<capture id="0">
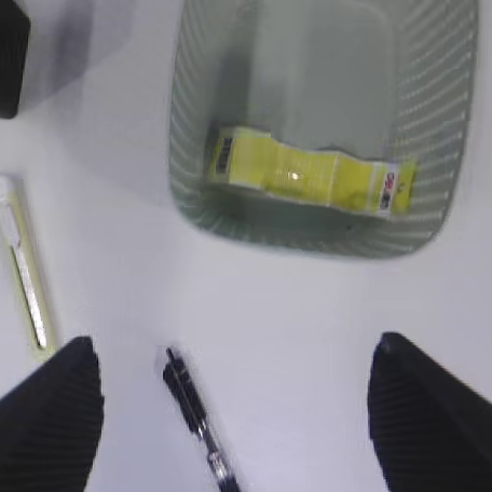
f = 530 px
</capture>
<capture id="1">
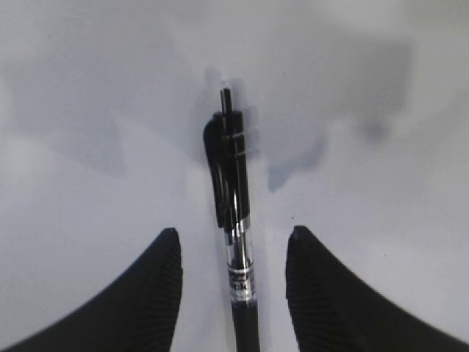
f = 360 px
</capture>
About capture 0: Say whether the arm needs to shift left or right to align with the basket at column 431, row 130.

right

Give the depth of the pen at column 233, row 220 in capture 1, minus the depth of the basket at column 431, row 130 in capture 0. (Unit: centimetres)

-21.7 cm

